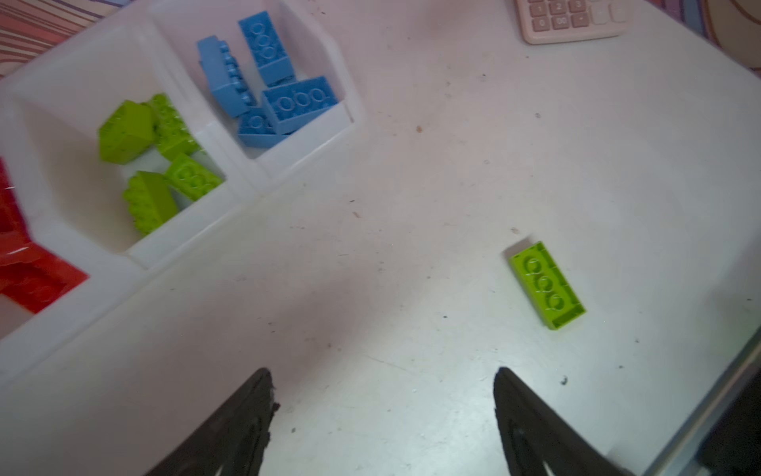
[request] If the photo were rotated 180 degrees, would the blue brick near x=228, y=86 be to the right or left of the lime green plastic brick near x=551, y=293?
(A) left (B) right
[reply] (B)
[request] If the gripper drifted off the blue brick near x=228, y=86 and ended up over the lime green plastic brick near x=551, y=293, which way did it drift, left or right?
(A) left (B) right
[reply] (B)
